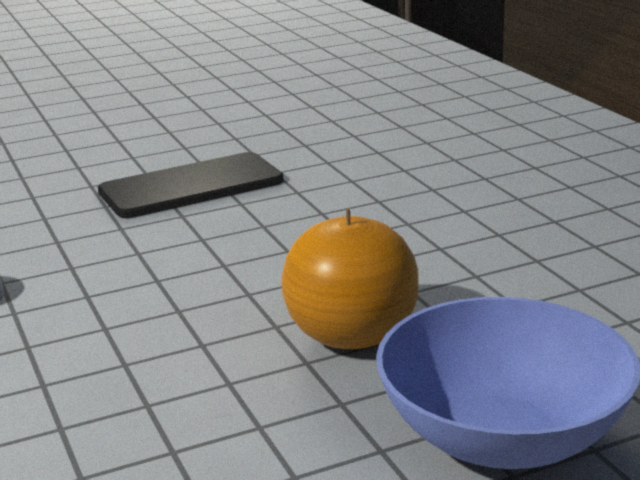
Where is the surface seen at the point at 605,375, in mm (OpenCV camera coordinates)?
(152, 72, 584)

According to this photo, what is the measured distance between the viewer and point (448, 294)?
72.9cm

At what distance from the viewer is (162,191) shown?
0.890 meters

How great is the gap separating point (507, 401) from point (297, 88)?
61.7cm

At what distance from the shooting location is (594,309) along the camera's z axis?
70.3 cm

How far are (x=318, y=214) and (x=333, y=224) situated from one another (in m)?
0.204

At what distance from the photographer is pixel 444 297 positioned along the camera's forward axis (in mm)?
725

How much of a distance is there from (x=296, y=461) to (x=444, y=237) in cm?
28.6

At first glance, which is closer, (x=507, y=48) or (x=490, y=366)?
(x=490, y=366)

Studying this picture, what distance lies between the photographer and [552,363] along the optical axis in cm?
61.3

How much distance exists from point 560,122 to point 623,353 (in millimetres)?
488

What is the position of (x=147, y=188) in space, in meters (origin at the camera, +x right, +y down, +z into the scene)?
(-0.141, -0.042, 0.897)

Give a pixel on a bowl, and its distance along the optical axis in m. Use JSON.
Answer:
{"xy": [507, 379], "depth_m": 0.618}

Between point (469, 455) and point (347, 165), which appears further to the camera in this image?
point (347, 165)

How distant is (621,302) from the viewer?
710 mm

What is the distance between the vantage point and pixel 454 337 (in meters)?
0.623

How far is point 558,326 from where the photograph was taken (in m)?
0.614

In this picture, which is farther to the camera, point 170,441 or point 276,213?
point 276,213
